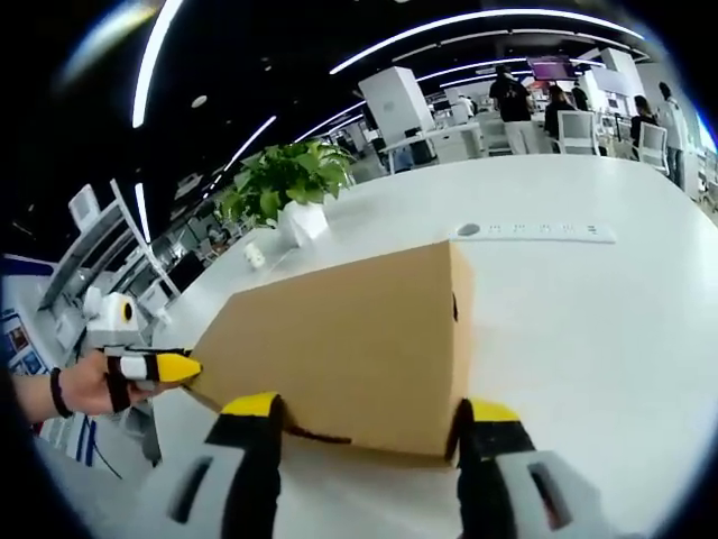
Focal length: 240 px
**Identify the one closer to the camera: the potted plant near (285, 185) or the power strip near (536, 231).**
The power strip.

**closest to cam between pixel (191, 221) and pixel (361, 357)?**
Pixel (361, 357).

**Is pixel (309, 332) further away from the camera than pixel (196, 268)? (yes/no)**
No.

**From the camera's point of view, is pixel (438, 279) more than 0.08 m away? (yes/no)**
Yes.

